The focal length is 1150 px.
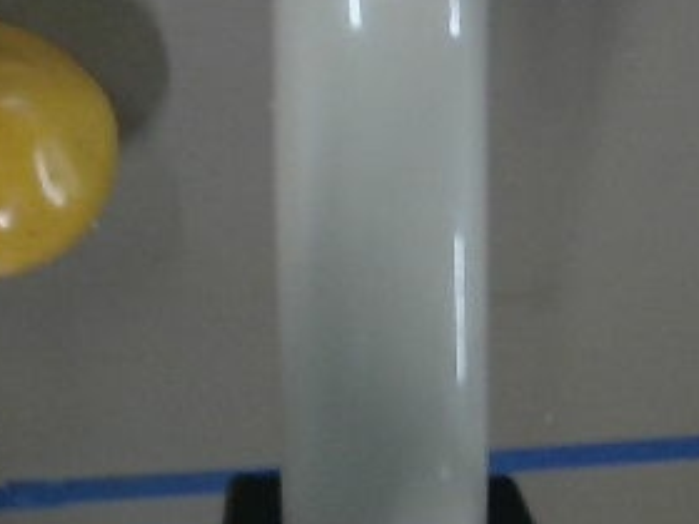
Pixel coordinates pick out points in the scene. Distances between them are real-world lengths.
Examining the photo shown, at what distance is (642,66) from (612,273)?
0.065m

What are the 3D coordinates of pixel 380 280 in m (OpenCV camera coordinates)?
(0.003, 0.002, 0.123)

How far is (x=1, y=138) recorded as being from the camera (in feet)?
0.778

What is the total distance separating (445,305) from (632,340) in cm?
23.5

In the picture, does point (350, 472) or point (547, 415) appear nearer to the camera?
point (350, 472)

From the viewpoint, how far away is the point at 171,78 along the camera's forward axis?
0.918ft

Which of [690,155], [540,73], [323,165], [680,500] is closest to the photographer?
[323,165]

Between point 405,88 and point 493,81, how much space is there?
0.585ft

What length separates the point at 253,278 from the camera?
0.317m

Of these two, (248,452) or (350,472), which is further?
(248,452)

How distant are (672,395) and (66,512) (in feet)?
0.615

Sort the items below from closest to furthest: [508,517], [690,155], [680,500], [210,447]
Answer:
[508,517]
[690,155]
[210,447]
[680,500]

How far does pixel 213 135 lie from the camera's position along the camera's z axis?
0.954 feet

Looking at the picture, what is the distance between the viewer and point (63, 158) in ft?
0.798

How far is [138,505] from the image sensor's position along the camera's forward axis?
36.0cm

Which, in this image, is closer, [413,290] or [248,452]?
[413,290]

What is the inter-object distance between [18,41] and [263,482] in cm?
12.5

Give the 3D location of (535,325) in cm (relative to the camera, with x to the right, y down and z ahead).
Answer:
(5.3, 1.8, 33.9)

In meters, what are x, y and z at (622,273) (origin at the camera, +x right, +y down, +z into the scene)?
(0.077, 0.003, 0.333)

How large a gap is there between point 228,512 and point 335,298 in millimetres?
41

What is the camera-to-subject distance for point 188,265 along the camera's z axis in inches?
12.31

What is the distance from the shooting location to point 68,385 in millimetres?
331

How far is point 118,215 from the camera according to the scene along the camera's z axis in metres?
0.301
